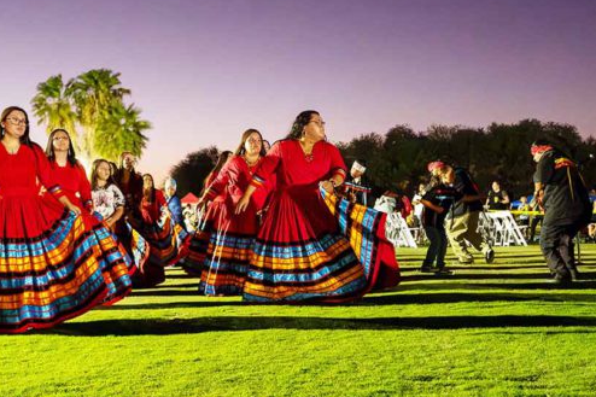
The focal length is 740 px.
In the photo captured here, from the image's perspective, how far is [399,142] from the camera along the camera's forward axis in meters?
65.4

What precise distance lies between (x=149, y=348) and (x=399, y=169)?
57400 millimetres

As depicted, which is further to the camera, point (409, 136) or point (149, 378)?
point (409, 136)

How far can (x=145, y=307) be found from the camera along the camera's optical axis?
843cm

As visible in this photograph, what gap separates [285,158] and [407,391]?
16.0 feet

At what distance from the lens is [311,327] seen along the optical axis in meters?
6.30

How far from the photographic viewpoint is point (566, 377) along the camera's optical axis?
13.2 ft

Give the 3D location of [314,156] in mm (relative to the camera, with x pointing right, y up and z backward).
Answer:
(189, 486, -8484)

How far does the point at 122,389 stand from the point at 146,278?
7278mm

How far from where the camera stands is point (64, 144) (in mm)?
8458

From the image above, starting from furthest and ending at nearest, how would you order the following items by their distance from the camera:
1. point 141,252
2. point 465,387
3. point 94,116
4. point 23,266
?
point 94,116
point 141,252
point 23,266
point 465,387

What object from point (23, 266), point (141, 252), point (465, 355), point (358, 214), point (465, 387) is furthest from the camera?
point (141, 252)

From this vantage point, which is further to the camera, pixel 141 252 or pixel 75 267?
pixel 141 252

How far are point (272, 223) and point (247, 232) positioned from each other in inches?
54.0

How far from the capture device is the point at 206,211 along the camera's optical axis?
1199cm

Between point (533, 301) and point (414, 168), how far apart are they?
5450 cm

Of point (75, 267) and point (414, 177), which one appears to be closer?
point (75, 267)

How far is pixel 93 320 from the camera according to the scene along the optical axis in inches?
291

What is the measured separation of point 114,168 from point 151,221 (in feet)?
3.68

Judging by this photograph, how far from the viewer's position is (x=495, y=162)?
198 feet

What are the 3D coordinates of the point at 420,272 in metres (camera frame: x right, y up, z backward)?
(2.08, -1.25, -12.38)

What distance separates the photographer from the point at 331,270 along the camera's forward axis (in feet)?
27.1

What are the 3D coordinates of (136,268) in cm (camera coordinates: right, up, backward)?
(-242, -105, -1115)
